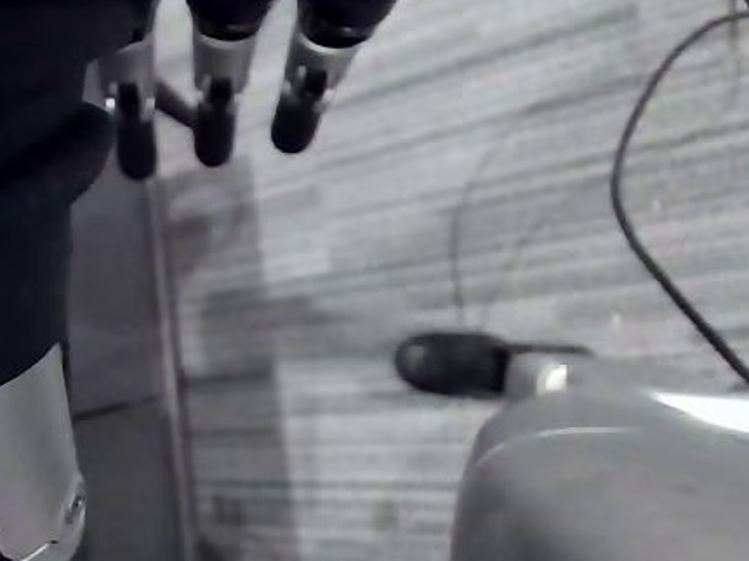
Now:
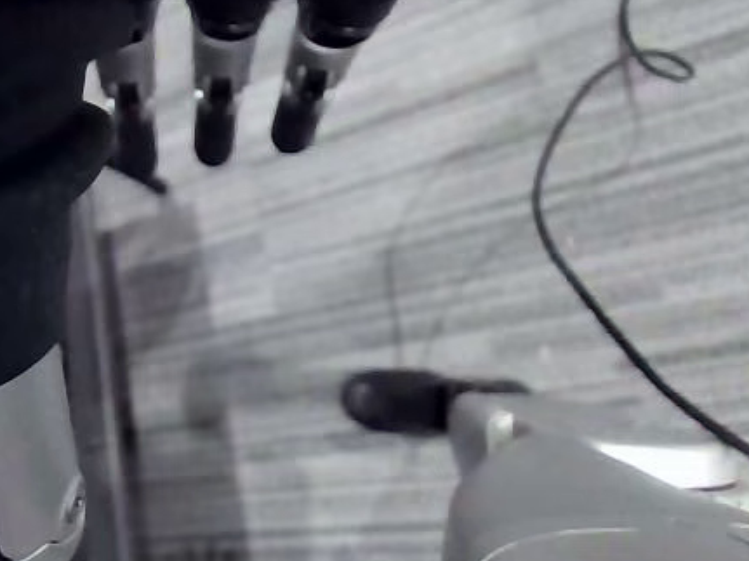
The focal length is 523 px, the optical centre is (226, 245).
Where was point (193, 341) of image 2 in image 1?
[244, 296]
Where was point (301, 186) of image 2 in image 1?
[364, 138]
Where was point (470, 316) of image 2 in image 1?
[538, 281]
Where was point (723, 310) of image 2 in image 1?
out of view
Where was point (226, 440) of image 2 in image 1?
[274, 393]
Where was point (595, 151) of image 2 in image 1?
[693, 109]
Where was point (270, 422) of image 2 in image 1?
[319, 377]
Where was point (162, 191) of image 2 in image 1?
hidden
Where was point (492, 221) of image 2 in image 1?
[572, 181]
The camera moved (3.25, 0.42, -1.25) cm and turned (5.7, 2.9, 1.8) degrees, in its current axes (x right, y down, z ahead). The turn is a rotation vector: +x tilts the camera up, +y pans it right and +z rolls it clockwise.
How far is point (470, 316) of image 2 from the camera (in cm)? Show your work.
Same point in image 1: (538, 281)
Lens distortion: small
With the camera's turn undone = (538, 281) rotated by (-5.7, -2.9, -1.8) degrees = (508, 323)
Parallax in x = 508 - 470 = 38 px
Pixels from centre = 508 - 226 = 282 px
Depth = (focal length * move right - pixels from centre * move ahead) / parallax = (523 * 3.25 - 282 * (-1.25)) / 38 = (1699.75 - (-352.5)) / 38 = 2052.25 / 38 = 54.0 cm
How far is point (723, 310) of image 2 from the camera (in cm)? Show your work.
Same point in image 1: out of view, so can't triangulate
Depth by eye ~ 45.7 cm
